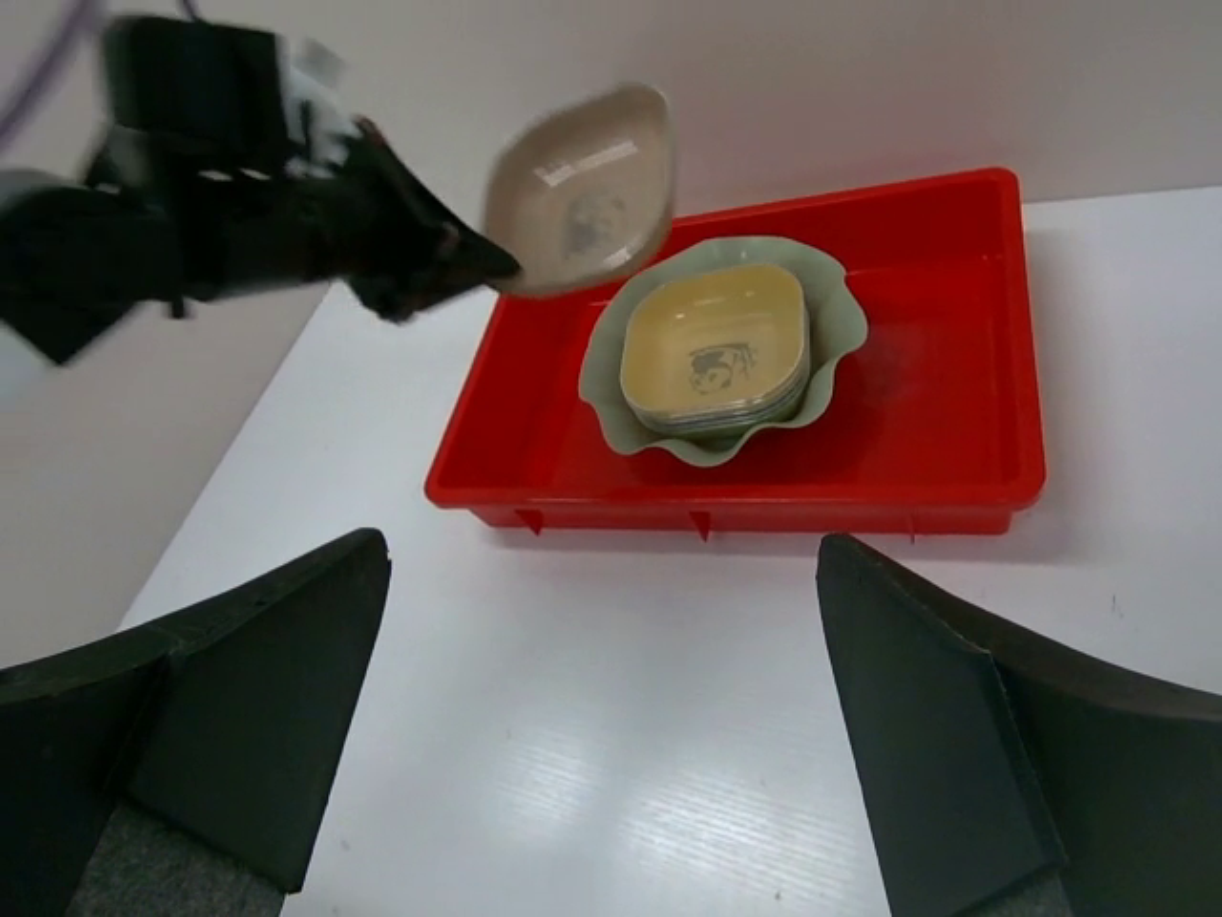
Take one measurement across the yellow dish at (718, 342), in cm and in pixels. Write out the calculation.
Real size ≈ 14.8 cm
Edge pixels: (622, 353), (806, 329)
Size in the image = √((806 − 622)² + (353 − 329)²) = 186 px
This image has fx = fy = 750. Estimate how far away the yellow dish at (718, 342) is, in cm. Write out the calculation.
Distance from the camera = focal length × real size / size in the image = 750 × 14.8 / 186 = 59.7 cm
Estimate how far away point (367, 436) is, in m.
0.779
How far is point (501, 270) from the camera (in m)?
0.467
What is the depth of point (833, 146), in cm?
63.5
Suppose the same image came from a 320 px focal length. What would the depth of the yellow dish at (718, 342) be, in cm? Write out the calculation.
Distance from the camera = focal length × real size / size in the image = 320 × 14.8 / 186 = 25.5 cm
